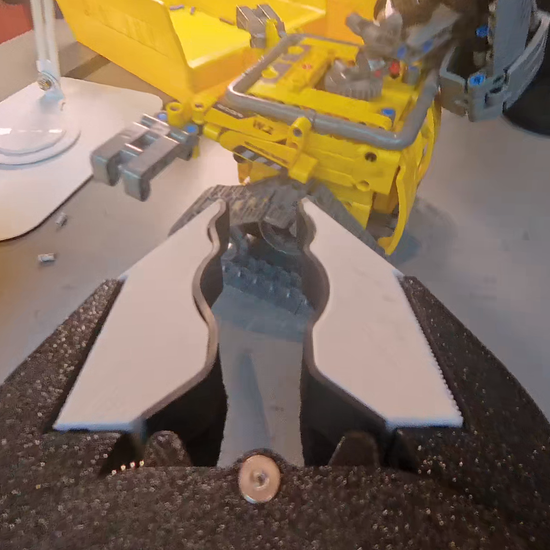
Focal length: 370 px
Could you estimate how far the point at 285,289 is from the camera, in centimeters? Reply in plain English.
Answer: In camera coordinates, the point at 285,289 has a depth of 21.4 cm.
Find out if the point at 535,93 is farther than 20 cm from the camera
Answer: yep
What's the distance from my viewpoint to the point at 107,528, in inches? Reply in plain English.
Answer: Along the camera's viewing axis, the point at 107,528 is 2.0 in out.
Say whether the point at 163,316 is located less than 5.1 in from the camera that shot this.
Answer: yep
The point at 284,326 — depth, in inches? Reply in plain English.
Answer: The point at 284,326 appears at a camera distance of 9.1 in.
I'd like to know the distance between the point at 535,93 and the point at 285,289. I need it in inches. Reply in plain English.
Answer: The point at 285,289 lies at a distance from the point at 535,93 of about 13.8 in.
